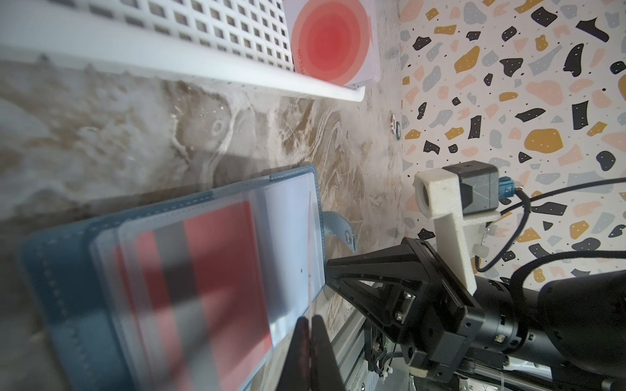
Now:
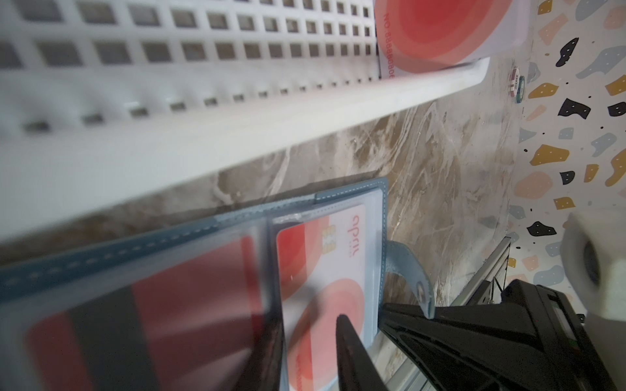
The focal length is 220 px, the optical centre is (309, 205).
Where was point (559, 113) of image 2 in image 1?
[424, 150]
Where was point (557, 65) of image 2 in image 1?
[417, 118]
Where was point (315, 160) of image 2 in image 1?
[252, 139]
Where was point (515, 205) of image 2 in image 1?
[408, 217]
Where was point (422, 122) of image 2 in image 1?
[331, 133]
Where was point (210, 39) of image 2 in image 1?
[175, 29]
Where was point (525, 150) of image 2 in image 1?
[408, 175]
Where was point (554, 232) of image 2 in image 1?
[433, 235]
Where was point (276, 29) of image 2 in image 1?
[223, 37]
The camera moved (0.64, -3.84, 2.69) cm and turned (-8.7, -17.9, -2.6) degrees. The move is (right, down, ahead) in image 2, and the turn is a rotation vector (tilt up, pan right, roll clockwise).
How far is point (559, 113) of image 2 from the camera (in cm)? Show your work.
Match in image 1: (424, 150)
Lens distortion: small
Corrected for the turn = (424, 150) rotated by (8.7, 17.9, 2.6) degrees = (549, 100)
Shift in y = 100 - 113 = -13 px
Pixels from centre = 100 - 205 = -105 px
Depth = (focal length · move down - pixels from centre · move ahead) / shift = (220 · (-3.84) - (-105) · 2.69) / (-13) = (-844.8 - (-282.45)) / (-13) = -562.35 / (-13) = 43.3 cm
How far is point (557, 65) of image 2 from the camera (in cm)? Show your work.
Match in image 1: (417, 118)
Lens distortion: small, but non-square pixels can throw off triangulation
Estimated depth ≈ 43.2 cm
